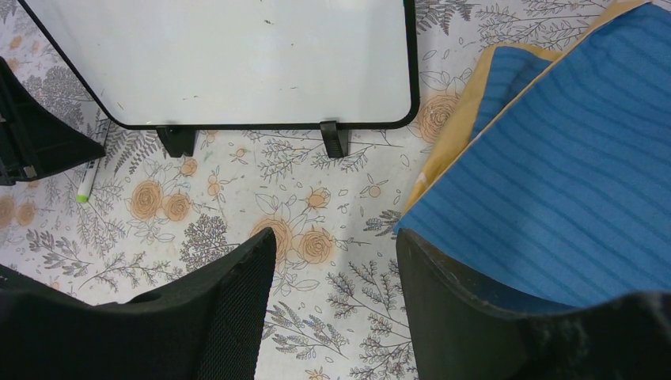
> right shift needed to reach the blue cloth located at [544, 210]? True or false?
True.
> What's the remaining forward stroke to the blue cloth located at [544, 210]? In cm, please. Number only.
4.6
